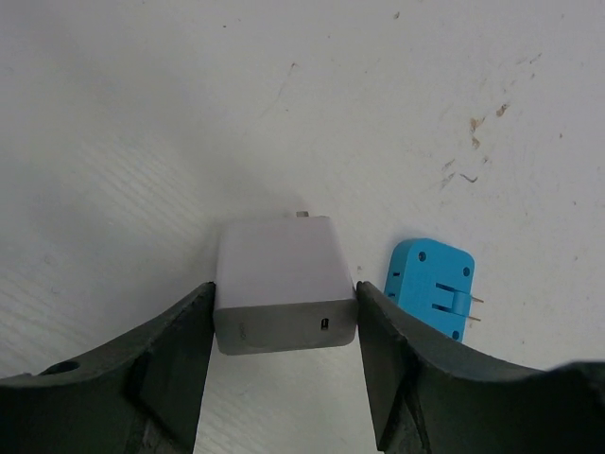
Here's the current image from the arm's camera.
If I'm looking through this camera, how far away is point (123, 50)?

~17.6 centimetres

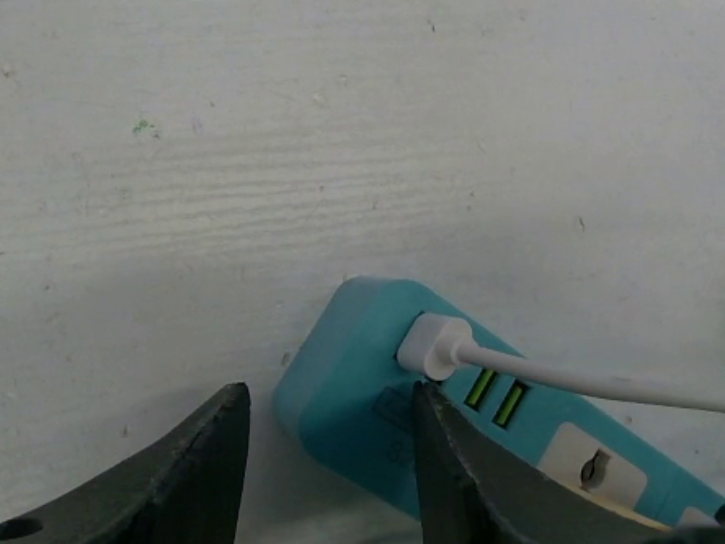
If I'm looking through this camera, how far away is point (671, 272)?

~21.0 centimetres

